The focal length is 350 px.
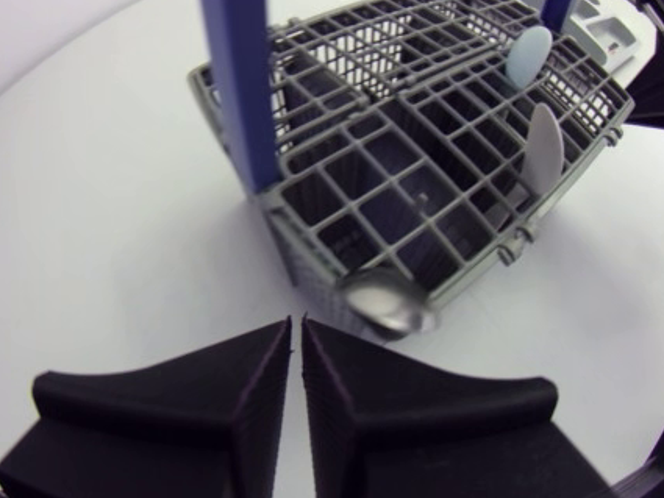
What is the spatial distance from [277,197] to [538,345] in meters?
0.204

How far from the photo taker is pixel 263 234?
242 millimetres

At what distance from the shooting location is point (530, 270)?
0.231m

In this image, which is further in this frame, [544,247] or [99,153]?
[99,153]

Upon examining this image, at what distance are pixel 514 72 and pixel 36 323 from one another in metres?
0.375

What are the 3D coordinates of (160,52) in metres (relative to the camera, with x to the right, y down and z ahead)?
(-0.197, -0.231, 0.333)

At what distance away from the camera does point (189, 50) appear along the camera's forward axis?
330 mm

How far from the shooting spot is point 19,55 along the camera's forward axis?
323 millimetres

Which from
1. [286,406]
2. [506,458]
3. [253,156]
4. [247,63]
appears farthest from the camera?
[286,406]

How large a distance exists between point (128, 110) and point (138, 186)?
10.6cm

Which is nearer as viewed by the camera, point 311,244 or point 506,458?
point 506,458

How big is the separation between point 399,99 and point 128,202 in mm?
227

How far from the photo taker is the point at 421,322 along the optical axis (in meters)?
0.109

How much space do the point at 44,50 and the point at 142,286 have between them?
0.481m

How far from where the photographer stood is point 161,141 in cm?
27.7

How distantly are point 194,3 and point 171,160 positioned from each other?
29.2 centimetres

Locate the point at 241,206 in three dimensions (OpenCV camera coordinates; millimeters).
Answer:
(-66, -31, 251)

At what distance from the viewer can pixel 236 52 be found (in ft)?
0.270

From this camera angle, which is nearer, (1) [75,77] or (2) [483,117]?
(2) [483,117]

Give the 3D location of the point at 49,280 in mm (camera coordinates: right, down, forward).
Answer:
(-234, 29, 227)

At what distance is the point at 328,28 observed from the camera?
16.6 cm

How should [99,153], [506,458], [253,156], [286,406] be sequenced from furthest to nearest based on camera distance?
[99,153]
[286,406]
[253,156]
[506,458]

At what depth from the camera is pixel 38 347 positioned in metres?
0.204
